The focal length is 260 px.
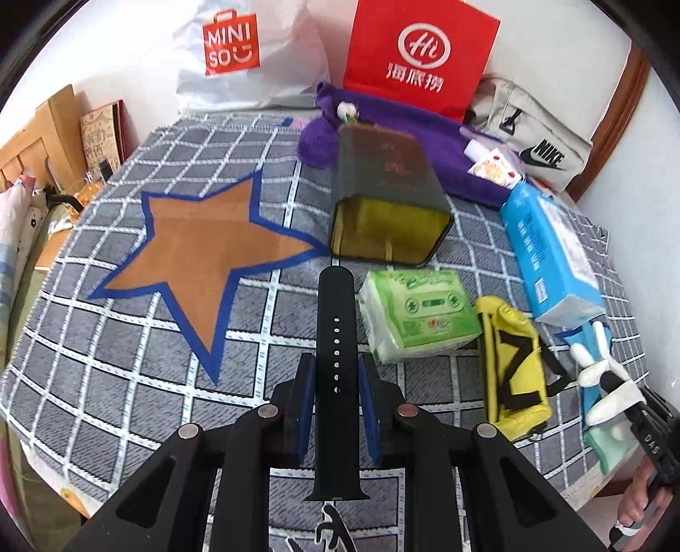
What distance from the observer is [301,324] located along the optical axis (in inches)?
6.44

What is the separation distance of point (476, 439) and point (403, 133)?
246mm

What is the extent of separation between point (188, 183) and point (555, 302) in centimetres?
36.5

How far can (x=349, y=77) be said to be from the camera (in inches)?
12.73

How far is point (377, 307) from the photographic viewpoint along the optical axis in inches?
5.90

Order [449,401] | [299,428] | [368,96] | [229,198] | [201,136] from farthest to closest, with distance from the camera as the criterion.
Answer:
[368,96]
[201,136]
[229,198]
[449,401]
[299,428]

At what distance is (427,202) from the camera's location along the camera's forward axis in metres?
0.153

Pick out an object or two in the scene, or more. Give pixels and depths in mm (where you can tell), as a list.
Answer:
- orange star (204, 251): 178 mm
- dark tin (387, 200): 148 mm
- grey checked bedspread (128, 382): 121 mm
- yellow pouch (514, 374): 151 mm
- white Miniso bag (238, 51)
- red paper bag (419, 55)

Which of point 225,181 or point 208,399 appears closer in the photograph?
point 208,399

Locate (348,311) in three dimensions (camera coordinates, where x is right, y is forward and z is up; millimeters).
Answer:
(6, 138, -9)

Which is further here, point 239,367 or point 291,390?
point 239,367

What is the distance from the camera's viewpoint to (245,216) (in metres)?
0.201

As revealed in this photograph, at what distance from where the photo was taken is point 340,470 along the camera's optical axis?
94 mm

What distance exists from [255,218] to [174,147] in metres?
0.188

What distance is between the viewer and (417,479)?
50mm

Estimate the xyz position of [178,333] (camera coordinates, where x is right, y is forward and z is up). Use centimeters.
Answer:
(-10.1, 14.5, -2.5)

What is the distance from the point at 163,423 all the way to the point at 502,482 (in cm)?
16.5

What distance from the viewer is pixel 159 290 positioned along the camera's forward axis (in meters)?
0.156
